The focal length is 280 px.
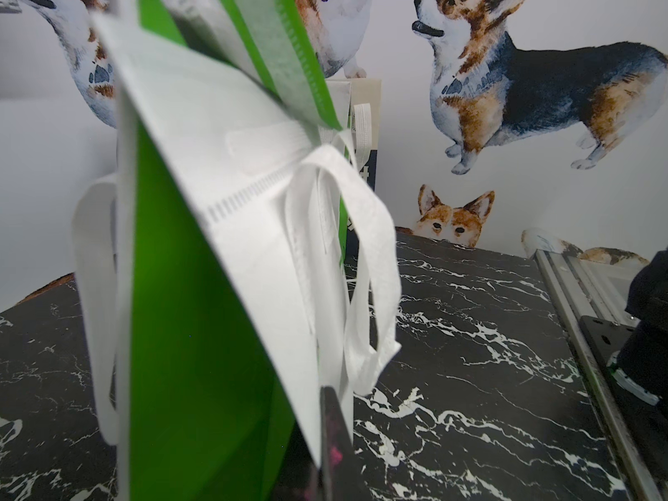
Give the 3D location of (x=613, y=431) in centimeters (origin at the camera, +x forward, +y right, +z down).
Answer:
(28.9, 27.1, 16.4)

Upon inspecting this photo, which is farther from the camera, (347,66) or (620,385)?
(347,66)

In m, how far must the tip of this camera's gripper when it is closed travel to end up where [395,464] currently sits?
0.20

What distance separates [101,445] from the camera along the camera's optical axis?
9.20 inches

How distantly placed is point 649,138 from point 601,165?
0.200 ft

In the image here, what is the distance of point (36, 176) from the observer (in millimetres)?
383

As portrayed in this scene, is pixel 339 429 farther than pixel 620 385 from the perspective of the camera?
No

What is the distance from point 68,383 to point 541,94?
76.6 cm

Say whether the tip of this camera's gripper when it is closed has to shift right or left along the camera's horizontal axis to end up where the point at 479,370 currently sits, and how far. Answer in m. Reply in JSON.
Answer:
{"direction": "right", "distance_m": 0.173}

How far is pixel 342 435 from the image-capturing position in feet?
0.24

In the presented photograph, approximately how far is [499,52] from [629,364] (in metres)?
0.47

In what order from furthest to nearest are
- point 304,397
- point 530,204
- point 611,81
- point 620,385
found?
point 530,204 > point 611,81 > point 620,385 > point 304,397

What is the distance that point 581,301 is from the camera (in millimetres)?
455

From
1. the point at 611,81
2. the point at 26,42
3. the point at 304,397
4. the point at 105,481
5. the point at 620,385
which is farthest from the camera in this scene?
the point at 611,81

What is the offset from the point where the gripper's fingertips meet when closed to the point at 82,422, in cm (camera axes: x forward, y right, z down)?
(15.1, -22.5, 9.8)

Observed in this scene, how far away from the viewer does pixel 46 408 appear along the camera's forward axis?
0.25 meters

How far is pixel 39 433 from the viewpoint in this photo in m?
0.24

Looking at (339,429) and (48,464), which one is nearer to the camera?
(339,429)

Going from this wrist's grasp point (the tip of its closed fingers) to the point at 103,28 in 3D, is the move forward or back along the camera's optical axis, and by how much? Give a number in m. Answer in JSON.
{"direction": "back", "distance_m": 0.051}

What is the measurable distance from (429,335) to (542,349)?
0.14m

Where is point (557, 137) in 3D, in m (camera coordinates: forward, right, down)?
(0.510, 0.395, -0.187)

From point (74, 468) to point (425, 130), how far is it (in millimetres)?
672

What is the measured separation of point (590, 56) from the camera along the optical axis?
45.3cm

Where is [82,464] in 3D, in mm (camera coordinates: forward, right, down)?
(221, -204, 163)

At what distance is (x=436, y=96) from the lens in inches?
21.81

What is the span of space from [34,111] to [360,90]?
0.47 meters

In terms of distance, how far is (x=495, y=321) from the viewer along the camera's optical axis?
1.342 ft
